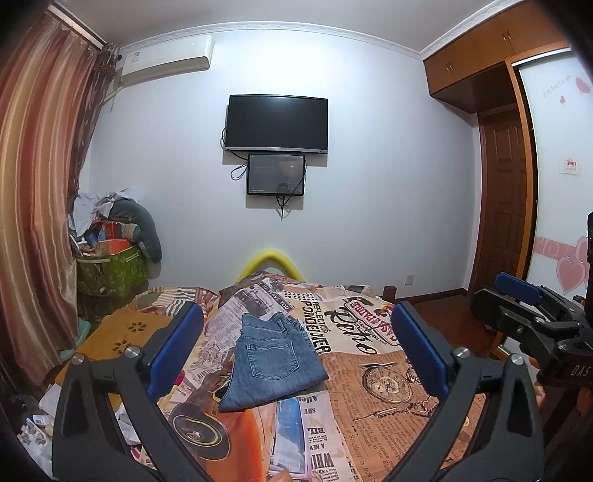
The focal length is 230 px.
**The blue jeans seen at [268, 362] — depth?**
0.46 m.

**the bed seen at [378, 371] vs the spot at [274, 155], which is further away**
The spot at [274, 155].

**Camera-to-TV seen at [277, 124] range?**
1.45 m.

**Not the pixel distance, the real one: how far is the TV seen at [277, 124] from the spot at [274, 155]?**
0.23 m.

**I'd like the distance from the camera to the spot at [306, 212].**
1.65 m.

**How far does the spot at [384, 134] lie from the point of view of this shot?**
1.61 m.

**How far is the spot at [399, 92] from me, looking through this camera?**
1.54 m.

